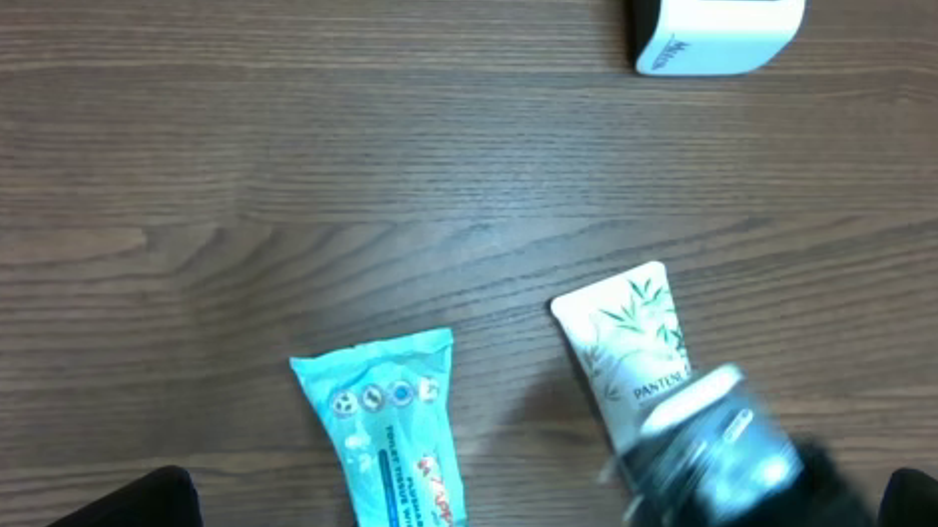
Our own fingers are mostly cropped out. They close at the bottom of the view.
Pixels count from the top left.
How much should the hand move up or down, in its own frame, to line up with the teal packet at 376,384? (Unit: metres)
You'd move 0.134 m down.
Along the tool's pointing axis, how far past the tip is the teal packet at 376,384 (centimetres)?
About 21.7 cm along the axis.
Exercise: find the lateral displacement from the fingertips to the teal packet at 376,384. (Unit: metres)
Roughly 0.082 m left.
